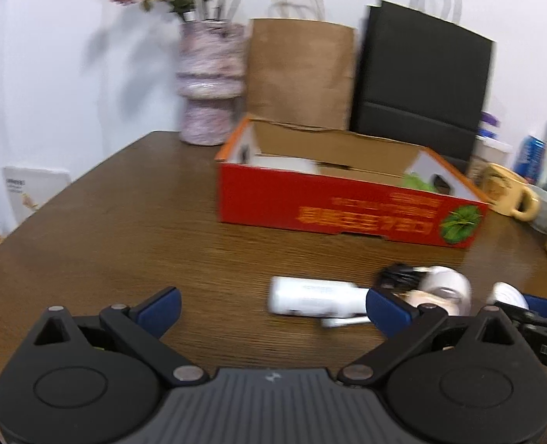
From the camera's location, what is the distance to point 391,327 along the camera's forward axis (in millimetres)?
109

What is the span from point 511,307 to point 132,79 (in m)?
0.787

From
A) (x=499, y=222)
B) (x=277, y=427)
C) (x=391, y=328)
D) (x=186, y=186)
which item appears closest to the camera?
(x=277, y=427)

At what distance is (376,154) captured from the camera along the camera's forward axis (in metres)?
0.487

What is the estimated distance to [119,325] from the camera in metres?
0.078

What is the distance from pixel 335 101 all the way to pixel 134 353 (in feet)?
1.741

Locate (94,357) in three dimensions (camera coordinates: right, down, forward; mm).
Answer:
(-45, 34, 57)

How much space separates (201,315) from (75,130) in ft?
2.465

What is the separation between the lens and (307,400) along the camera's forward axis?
0.168 feet

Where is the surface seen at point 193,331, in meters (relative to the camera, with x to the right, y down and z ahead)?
(-0.057, 0.078, 0.192)

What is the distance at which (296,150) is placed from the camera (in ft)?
1.623

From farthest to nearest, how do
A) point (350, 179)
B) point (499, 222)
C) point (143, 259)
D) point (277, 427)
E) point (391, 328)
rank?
point (499, 222) → point (350, 179) → point (143, 259) → point (391, 328) → point (277, 427)

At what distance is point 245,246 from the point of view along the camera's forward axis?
285 millimetres

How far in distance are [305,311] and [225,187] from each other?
5.90 inches

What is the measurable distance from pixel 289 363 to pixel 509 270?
1.065 feet

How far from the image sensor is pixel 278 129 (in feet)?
1.562

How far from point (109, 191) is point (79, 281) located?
17.9cm

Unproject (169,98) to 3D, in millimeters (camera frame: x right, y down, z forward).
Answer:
(-240, -284, 597)

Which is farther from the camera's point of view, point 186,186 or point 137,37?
point 137,37

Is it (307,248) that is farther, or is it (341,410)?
(307,248)

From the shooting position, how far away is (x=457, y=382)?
0.158 feet

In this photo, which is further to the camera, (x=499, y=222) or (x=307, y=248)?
(x=499, y=222)

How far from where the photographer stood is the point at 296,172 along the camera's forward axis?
0.275 meters
